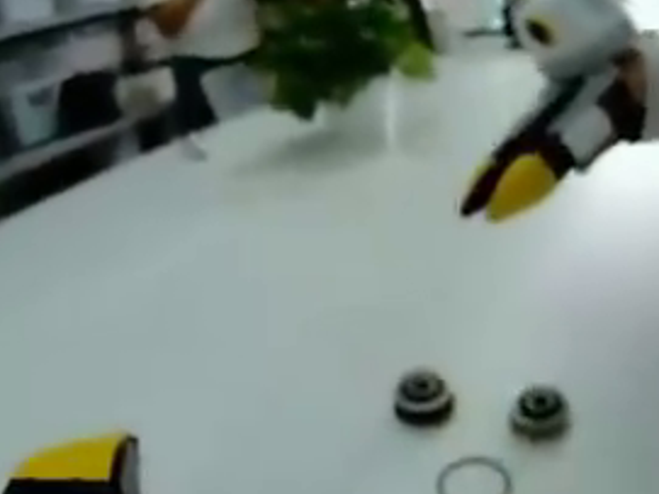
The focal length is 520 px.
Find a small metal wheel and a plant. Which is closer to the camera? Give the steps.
Small metal wheel: pixel (424, 402), depth ≈ 33.1 cm
Plant: pixel (322, 52), depth ≈ 88.2 cm
Depths: 33.1 < 88.2
Answer: small metal wheel
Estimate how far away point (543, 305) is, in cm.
44.5
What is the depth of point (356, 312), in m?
0.475
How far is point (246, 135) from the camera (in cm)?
123.0
